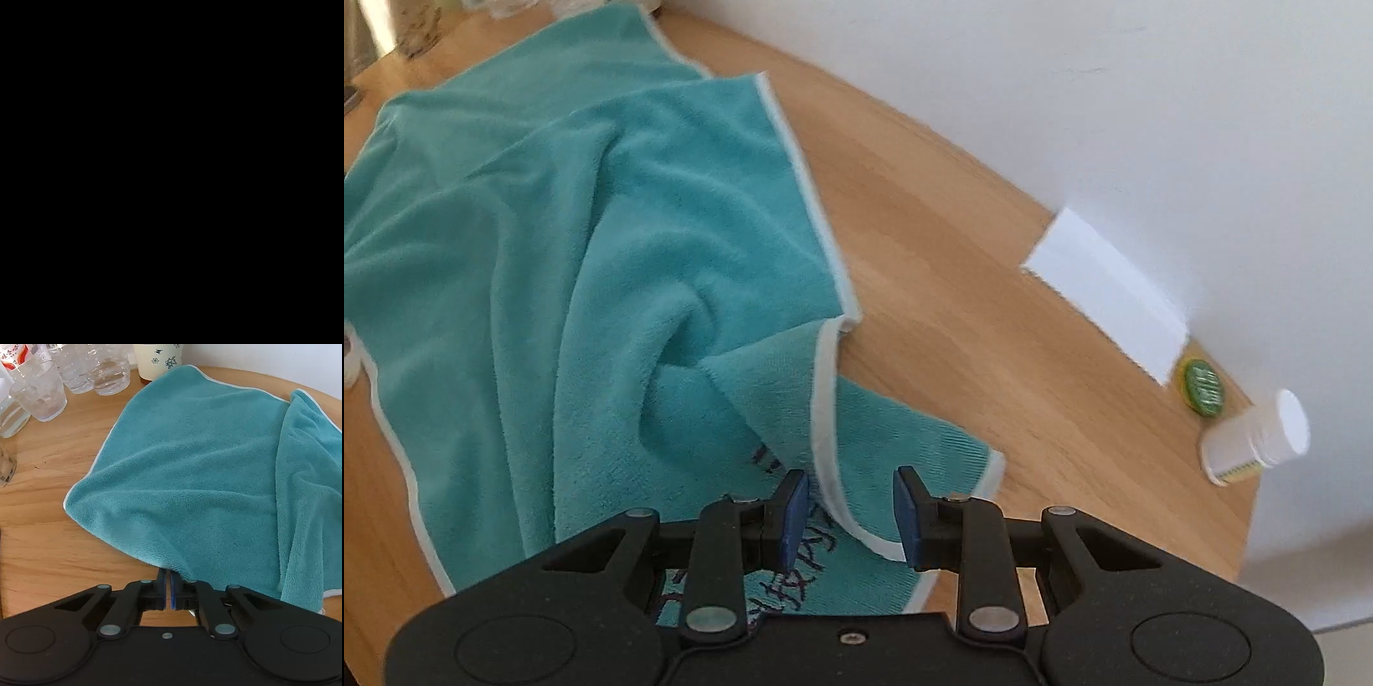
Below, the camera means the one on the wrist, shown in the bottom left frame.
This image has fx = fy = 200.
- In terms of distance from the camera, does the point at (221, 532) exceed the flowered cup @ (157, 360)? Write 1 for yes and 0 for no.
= 0
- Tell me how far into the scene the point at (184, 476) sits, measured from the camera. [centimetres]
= 19.8
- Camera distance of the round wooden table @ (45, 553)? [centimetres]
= 18.4
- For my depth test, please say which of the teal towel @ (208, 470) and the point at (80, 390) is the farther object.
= point at (80, 390)
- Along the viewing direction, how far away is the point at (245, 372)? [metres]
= 0.266
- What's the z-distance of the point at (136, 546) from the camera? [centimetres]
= 15.9
